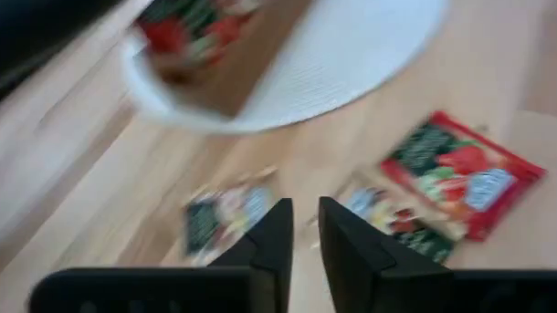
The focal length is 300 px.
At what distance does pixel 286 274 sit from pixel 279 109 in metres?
0.199

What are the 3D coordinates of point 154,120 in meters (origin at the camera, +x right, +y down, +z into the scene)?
(-0.130, -0.037, 0.311)

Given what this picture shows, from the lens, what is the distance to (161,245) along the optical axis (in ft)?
0.781

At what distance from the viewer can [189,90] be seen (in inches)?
10.04

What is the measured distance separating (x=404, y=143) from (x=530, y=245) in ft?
0.304

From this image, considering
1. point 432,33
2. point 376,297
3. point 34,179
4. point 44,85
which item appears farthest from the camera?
point 44,85

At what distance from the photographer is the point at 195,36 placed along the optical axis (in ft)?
0.817

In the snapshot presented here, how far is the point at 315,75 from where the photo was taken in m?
0.269

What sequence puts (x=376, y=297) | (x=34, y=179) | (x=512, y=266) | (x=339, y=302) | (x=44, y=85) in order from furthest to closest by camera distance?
1. (x=44, y=85)
2. (x=34, y=179)
3. (x=512, y=266)
4. (x=339, y=302)
5. (x=376, y=297)

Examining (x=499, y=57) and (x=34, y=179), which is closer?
(x=499, y=57)

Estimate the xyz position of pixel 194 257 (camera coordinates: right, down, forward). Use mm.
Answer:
(-64, 77, 224)

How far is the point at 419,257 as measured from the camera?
0.063m

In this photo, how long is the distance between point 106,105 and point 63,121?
0.057 metres

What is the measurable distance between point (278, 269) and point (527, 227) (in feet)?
0.600

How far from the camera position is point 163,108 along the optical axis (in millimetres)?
311

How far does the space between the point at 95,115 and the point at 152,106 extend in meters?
0.081

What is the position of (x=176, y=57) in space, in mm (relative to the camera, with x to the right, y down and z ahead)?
(-85, -83, 246)

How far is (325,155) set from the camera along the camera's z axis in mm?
229

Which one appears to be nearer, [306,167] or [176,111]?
[306,167]

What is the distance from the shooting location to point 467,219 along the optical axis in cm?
17.6

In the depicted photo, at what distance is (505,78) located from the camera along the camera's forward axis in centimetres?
21.7

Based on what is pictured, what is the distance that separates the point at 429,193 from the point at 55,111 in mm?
422
